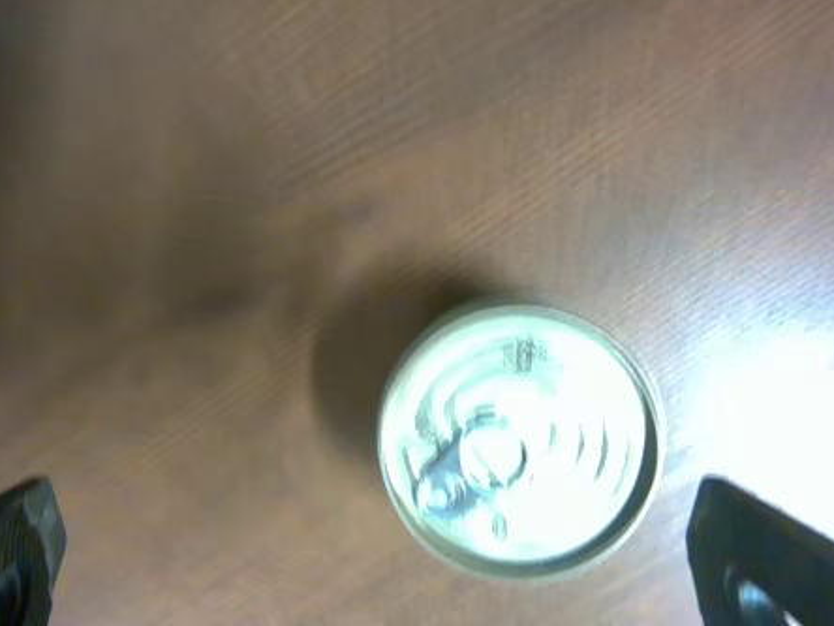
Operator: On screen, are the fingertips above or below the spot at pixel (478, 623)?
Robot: The fingertips appear above the spot at pixel (478, 623) in the 2D image.
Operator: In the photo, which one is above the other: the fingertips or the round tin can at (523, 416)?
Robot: In the photo, the round tin can at (523, 416) is above the fingertips.
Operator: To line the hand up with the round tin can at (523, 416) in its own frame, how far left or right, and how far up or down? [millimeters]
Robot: The gripper should go 39 mm right and 30 mm down.
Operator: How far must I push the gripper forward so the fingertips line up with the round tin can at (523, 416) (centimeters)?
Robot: Still 6.5 cm.
